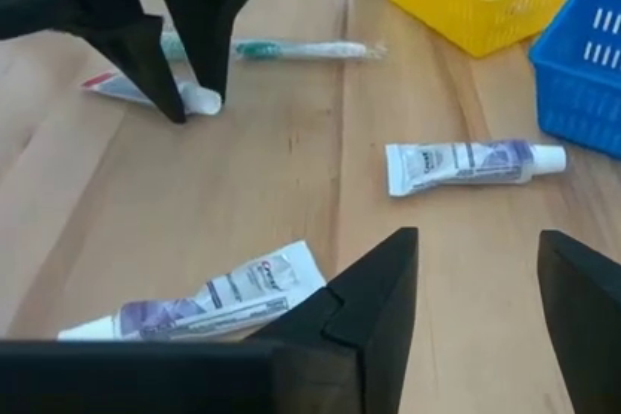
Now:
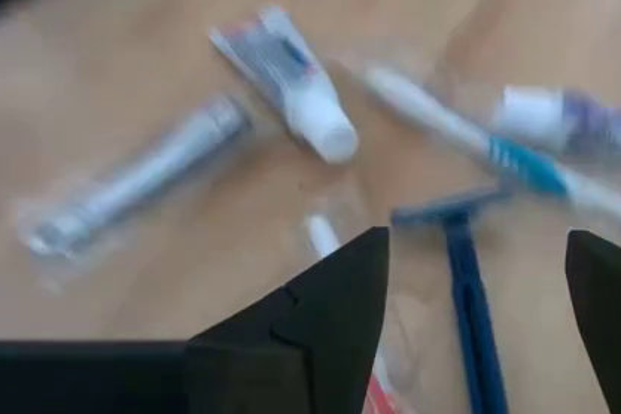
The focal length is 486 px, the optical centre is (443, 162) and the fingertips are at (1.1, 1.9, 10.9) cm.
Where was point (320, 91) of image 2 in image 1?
out of view
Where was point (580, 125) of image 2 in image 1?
[140, 330]
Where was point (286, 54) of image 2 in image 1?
out of view
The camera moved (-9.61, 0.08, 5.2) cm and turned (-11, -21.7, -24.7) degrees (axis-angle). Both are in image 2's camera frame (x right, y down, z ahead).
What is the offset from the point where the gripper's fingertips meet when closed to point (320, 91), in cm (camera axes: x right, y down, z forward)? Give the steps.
Match in image 1: out of view, so can't triangulate
Depth by eye: about 17.5 cm
Right of the camera = (x - centre x) * depth / focal length = (320 - 443) * 17.5 / 486 = -4.4 cm
Down from the camera = (y - centre y) * depth / focal length = (91 - 162) * 17.5 / 486 = -2.6 cm
From the fingertips = (right, down, depth) - fingertips = (-4.4, -2.6, 17.5) - (1.1, 1.9, 10.9) = (-5.5, -4.5, 6.6) cm
Is that point where the fingertips would close? no
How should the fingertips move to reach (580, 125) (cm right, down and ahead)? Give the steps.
Match in image 1: (140, 330)
Lens distortion: small
Without the rotation = (140, 330) rotated by (11, 21.7, 24.7) degrees = (339, 135)
Disparity in x = 339 - 580 = -241 px
Pixels from centre = 339 - 443 = -104 px
Depth = (focal length * move right - pixels from centre * move ahead) / disparity = (486 * (-9.61) - (-104) * 5.2) / (-241) = (-4670.46 - (-540.8)) / (-241) = -4129.66 / (-241) = 17.1 cm
Right of the camera = (x - centre x) * depth / focal length = (580 - 443) * 17.1 / 486 = 4.8 cm
Down from the camera = (y - centre y) * depth / focal length = (125 - 162) * 17.1 / 486 = -1.3 cm
From the fingertips = (right, down, depth) - fingertips = (4.8, -1.3, 17.1) - (1.1, 1.9, 10.9) = (3.7, -3.2, 6.2) cm
Is that point where the fingertips would close? no
